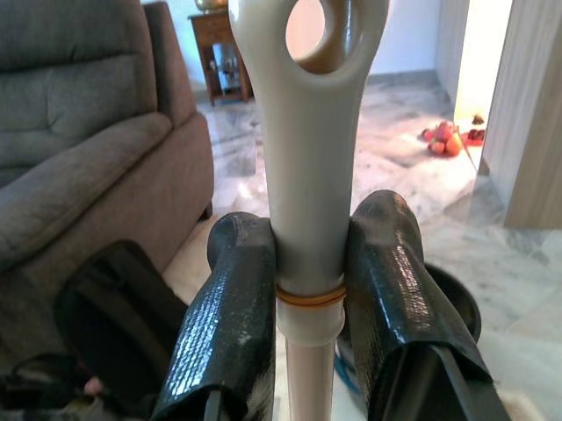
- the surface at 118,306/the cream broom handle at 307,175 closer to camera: the cream broom handle at 307,175
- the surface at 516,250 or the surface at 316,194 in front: the surface at 316,194
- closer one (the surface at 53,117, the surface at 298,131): the surface at 298,131
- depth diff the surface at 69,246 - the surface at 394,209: 710 mm
